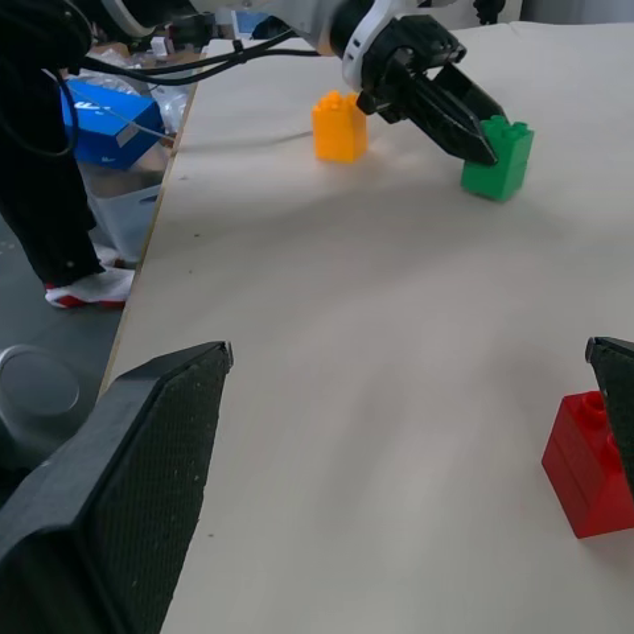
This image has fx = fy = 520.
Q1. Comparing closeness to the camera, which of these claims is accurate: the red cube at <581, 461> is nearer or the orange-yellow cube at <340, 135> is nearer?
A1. The red cube is nearer.

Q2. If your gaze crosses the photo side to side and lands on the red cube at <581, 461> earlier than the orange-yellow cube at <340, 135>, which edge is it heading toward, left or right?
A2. Left.

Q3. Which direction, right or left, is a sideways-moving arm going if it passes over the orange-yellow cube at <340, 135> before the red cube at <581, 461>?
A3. Right.

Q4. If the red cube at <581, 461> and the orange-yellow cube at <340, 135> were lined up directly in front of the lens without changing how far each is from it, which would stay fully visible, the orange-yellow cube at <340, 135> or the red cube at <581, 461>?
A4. The red cube.

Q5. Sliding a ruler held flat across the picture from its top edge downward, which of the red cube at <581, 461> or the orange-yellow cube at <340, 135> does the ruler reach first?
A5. The orange-yellow cube.

